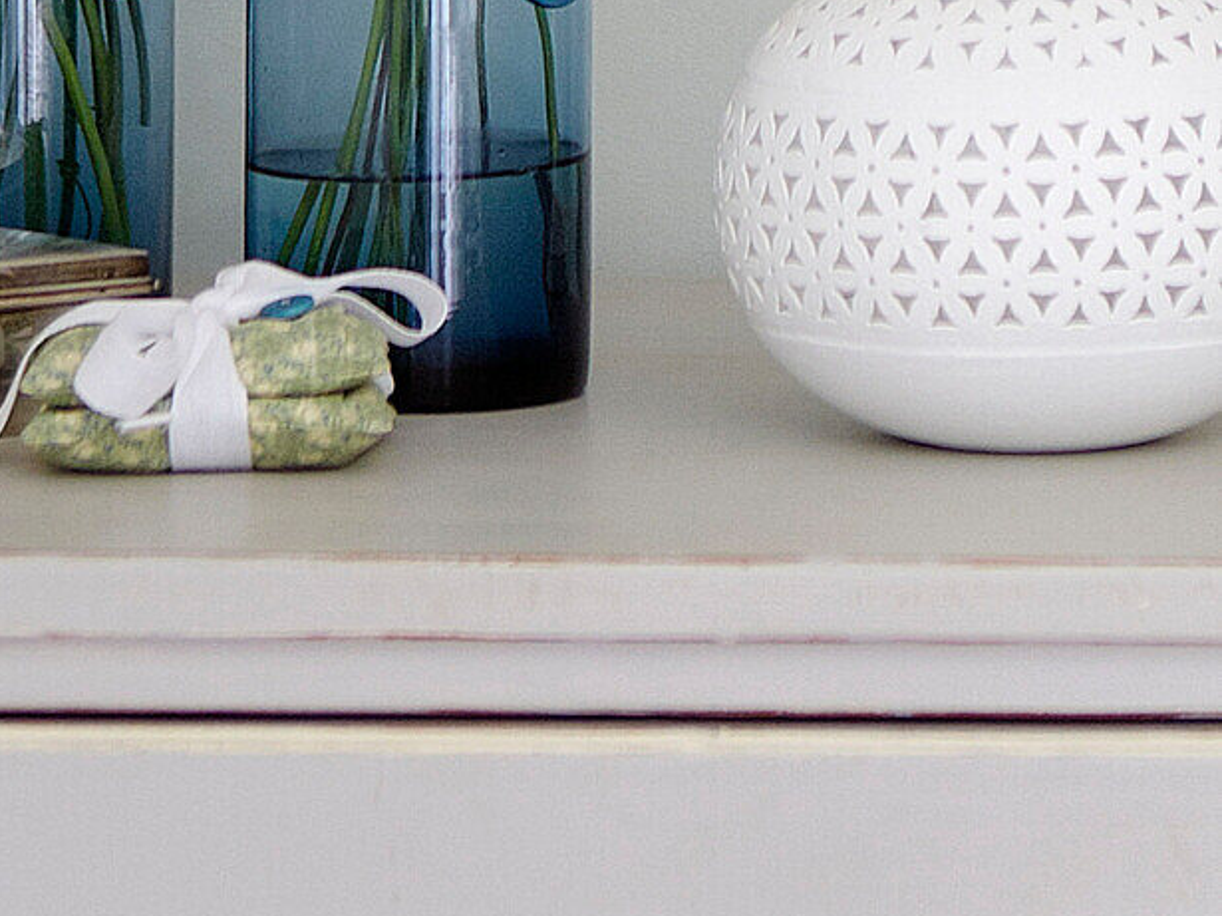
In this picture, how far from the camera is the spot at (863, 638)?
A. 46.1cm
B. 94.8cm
B

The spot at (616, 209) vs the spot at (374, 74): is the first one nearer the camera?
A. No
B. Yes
A

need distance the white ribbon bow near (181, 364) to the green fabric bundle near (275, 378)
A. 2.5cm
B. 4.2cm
A

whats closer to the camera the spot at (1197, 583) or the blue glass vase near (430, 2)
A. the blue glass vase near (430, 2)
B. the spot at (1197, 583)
B

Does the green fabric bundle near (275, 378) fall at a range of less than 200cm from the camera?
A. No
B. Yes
B

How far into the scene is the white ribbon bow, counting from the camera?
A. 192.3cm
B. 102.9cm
B

